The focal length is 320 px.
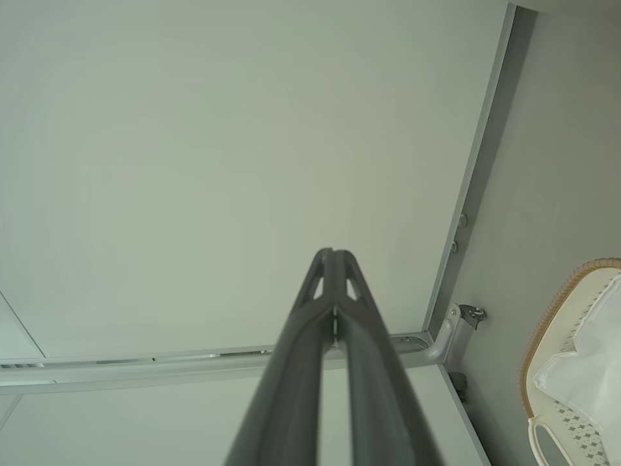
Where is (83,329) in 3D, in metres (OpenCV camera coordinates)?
(-0.649, 0.277, 0.917)

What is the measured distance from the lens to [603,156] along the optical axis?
0.463 m

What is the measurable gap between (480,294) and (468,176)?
12.31 inches

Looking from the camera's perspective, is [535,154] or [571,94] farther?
[535,154]

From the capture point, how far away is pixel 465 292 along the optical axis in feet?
2.911

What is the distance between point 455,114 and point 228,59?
469mm

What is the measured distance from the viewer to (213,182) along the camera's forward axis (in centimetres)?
71.2

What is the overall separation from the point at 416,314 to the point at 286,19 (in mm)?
847

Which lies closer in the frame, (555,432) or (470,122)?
(555,432)

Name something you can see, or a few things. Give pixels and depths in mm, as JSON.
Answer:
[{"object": "basket", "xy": [556, 311], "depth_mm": 410}]

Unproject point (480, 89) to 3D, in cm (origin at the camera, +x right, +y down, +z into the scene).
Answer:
(35.0, -29.6, 63.3)

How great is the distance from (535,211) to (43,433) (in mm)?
1167

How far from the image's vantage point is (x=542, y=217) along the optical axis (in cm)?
59.5

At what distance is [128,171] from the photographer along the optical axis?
2.236ft

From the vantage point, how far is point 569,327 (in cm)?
41.5

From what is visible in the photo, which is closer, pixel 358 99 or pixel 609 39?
pixel 609 39

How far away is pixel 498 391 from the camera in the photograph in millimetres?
751

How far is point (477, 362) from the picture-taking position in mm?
836
